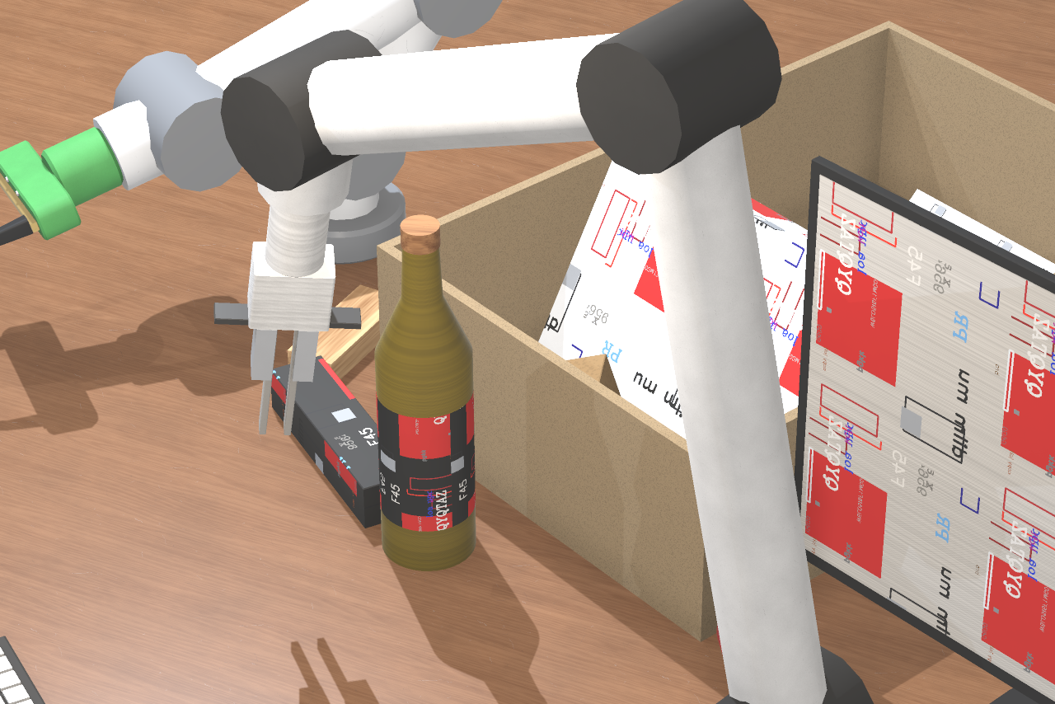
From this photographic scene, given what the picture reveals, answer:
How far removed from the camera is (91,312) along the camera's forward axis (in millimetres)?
2788

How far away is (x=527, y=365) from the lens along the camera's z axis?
8.035 feet

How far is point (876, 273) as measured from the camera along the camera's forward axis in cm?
217.1

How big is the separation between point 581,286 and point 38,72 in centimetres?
77.8

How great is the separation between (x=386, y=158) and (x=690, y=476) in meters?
0.61

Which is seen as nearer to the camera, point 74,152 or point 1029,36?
point 74,152

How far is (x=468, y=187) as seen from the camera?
9.722 ft

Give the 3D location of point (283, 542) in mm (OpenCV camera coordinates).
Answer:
(-197, 153, 2509)

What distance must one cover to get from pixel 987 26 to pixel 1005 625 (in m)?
1.15

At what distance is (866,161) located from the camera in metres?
2.93

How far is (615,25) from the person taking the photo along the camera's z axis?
127.20 inches

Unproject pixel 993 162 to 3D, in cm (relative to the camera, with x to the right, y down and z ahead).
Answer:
(42.4, -17.2, 282.4)

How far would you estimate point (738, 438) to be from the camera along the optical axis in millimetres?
1976

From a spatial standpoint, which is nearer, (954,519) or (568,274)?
(954,519)

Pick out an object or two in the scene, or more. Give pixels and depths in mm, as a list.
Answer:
- box (335, 436): 2559 mm

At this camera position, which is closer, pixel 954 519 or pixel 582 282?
pixel 954 519

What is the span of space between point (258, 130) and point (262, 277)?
147 millimetres

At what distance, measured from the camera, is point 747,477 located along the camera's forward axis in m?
1.99
